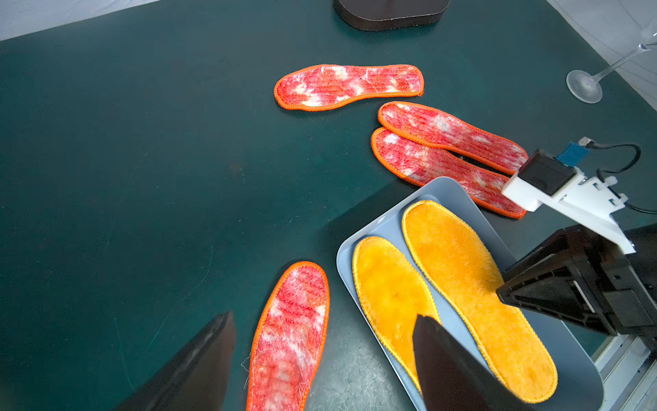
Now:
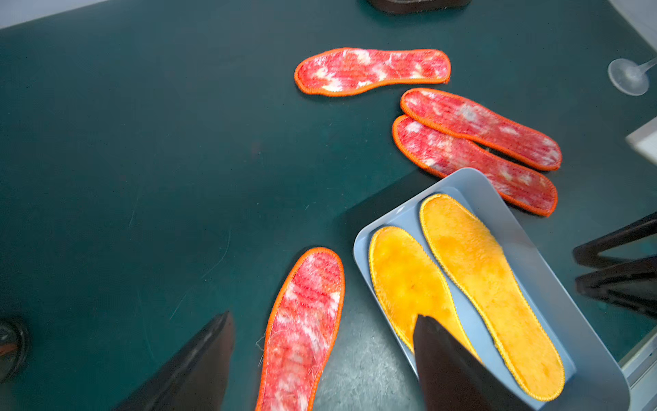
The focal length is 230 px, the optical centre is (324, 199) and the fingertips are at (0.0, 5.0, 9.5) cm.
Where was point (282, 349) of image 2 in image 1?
[268, 368]
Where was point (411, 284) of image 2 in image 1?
[395, 293]
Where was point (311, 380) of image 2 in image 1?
[298, 397]
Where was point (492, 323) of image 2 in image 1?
[474, 328]
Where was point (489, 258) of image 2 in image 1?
[473, 264]
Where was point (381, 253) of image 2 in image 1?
[364, 263]
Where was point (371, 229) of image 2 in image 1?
[354, 240]
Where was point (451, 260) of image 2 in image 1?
[432, 267]
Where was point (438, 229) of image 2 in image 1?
[420, 237]
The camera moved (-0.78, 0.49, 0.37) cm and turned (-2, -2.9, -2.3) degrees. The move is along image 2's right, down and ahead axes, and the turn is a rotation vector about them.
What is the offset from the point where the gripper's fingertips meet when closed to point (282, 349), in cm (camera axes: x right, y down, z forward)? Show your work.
In image 1: (268, 368)
Lens distortion: small
With the camera's turn undone = (268, 368) rotated by (2, 2.9, 2.3) degrees = (275, 352)
Parallax in x = 275 − 282 = -7 px, too small to triangulate
Depth by eye ≈ 23.8 cm
Right of the camera ≈ -4.4 cm
Down from the camera ≈ 14.6 cm
From the fingertips = (right, down, depth) − fingertips = (-4.4, 14.6, 23.8) − (0.0, 5.0, 9.5) = (-4.4, 9.6, 14.3) cm
Between the fingers? no
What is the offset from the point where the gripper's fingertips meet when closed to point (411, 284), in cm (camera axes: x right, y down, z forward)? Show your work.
In image 1: (395, 293)
Lens distortion: small
With the camera's turn undone = (395, 293) rotated by (2, 2.9, 2.3) degrees = (403, 288)
Parallax in x = 403 − 411 = -8 px, too small to triangulate
Depth by eye ≈ 26.0 cm
Right of the camera ≈ 9.8 cm
Down from the camera ≈ 9.0 cm
From the fingertips = (right, down, depth) − fingertips = (9.8, 9.0, 26.0) − (0.0, 5.0, 9.5) = (9.8, 4.0, 16.5) cm
Between the fingers? no
